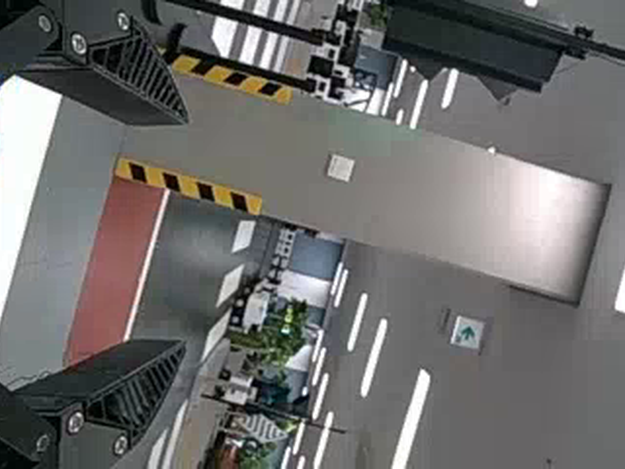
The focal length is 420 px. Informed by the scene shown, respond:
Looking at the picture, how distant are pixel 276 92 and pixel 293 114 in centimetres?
14.4

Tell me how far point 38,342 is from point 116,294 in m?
0.869

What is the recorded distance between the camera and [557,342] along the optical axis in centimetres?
236.3

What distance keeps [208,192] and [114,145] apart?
497mm

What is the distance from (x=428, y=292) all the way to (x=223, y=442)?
4389 mm

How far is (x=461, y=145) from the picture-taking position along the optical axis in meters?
2.246

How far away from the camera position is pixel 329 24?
6.192 metres

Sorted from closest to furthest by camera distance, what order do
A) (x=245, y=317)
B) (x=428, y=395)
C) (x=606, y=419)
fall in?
(x=606, y=419)
(x=428, y=395)
(x=245, y=317)

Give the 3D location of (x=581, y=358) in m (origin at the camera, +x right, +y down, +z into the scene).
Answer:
(1.418, 0.656, 2.140)

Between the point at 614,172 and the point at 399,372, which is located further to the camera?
the point at 399,372

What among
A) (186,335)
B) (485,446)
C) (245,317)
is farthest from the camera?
(245,317)

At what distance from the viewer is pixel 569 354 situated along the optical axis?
2.234m

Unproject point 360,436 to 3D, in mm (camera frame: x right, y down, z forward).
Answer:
(649, 2716, 5638)

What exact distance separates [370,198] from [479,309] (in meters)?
1.758

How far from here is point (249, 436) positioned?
682.2cm

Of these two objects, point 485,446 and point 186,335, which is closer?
point 485,446

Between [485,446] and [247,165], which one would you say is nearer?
[247,165]

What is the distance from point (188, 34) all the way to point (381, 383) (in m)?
4.420

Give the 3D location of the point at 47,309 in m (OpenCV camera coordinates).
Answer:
(-1.203, 0.343, 1.989)

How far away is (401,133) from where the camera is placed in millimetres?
2241

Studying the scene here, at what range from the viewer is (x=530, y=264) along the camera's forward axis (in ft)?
7.406

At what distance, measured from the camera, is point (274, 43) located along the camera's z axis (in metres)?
4.835

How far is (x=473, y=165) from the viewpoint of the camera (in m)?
2.248
